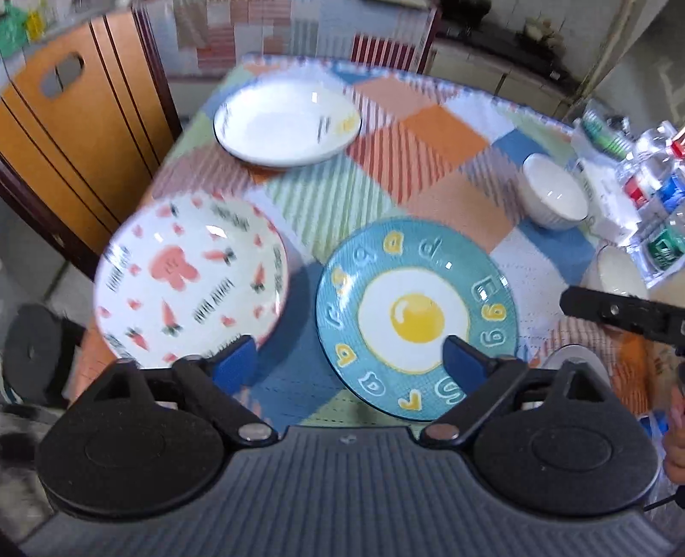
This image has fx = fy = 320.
<question>Q: distance between the patchwork tablecloth at x=433, y=150 and point x=320, y=223?</question>
<answer>The segment joining the patchwork tablecloth at x=433, y=150 and point x=320, y=223 has a length of 0.219 m.</answer>
<question>Tell me how far into the scene the patchwork tablecloth at x=433, y=150 sits, measured from the camera.</question>
<answer>The distance from the camera to the patchwork tablecloth at x=433, y=150 is 0.442 m.</answer>
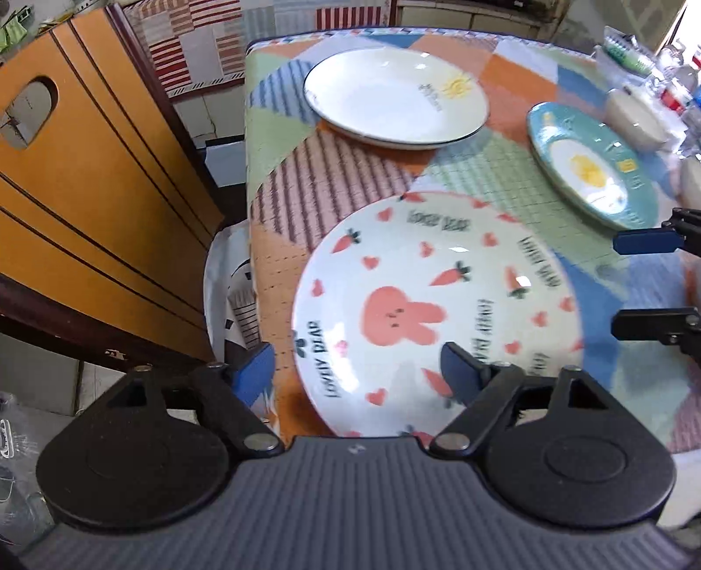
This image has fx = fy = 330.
<question>Q: distance between the wooden chair at x=87, y=175 and the sun at x=457, y=87?</question>
<answer>The segment joining the wooden chair at x=87, y=175 and the sun at x=457, y=87 has a length of 0.439 m.</answer>
<question>Tell me how far into the scene the blue fried-egg plate at x=587, y=170 sits, measured from the camera.</question>
<answer>The distance from the camera to the blue fried-egg plate at x=587, y=170 is 0.302 m.</answer>
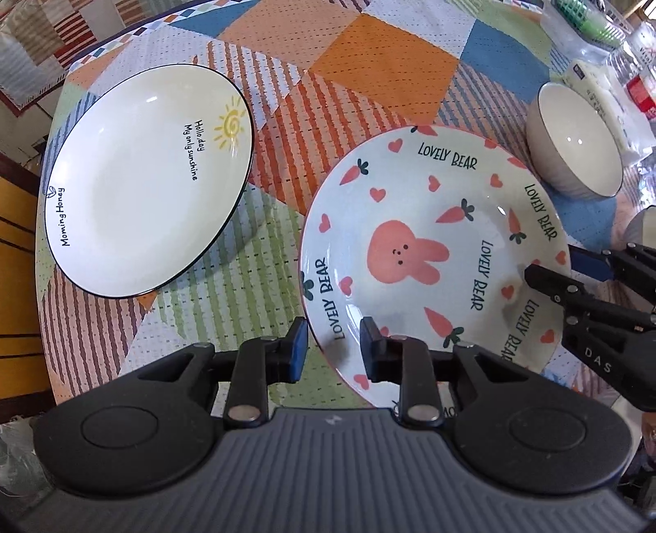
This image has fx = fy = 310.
<question>Q: distance between point x=569, y=210 and point x=445, y=111?</question>
<answer>The segment joining point x=569, y=210 and point x=445, y=111 has a length of 0.160 m.</answer>
<question>Tell me how far into the scene point x=425, y=266 sits, measured from the camera.</question>
<answer>The distance from the camera to point x=425, y=266 is 0.197 m.</answer>
